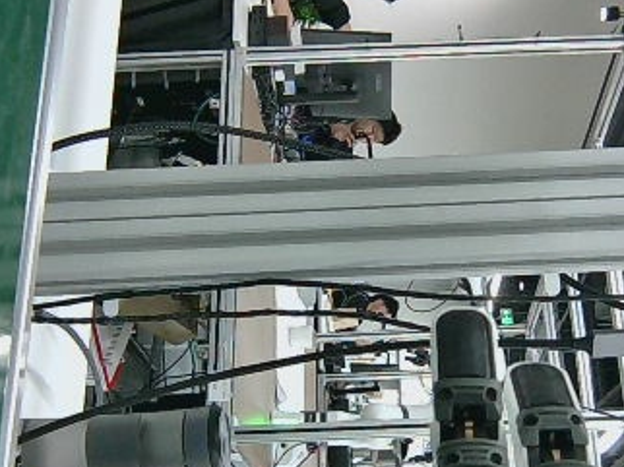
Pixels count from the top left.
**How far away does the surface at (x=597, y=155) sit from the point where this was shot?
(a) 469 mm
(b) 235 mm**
a

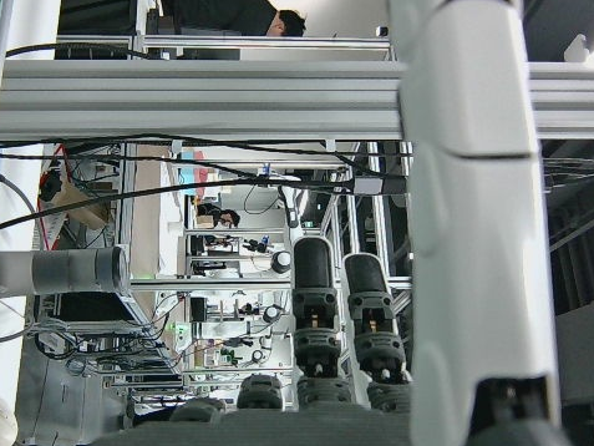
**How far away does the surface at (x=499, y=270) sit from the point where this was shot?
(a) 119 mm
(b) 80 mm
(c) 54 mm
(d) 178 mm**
b

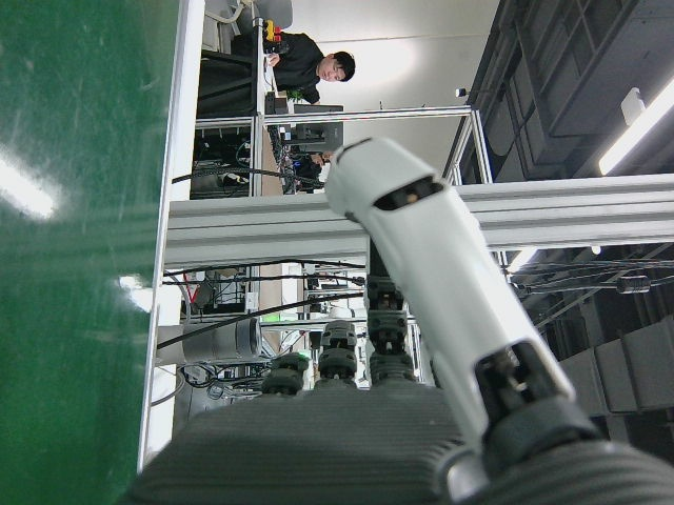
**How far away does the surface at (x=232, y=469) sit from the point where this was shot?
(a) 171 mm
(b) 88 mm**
b

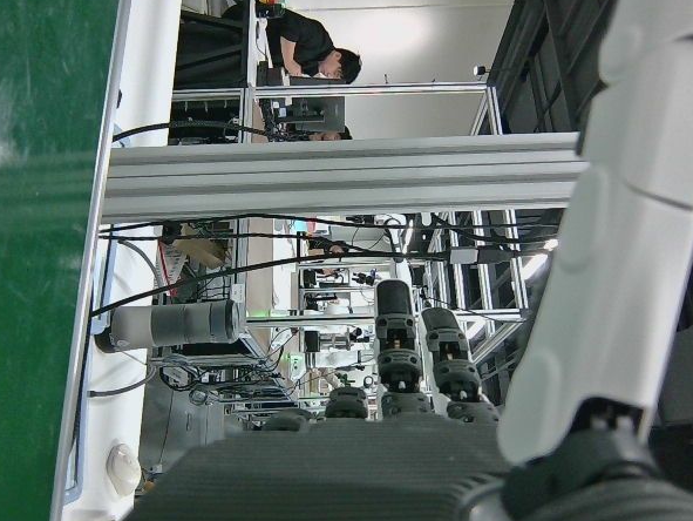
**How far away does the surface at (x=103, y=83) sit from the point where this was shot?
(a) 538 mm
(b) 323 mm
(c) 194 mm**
b

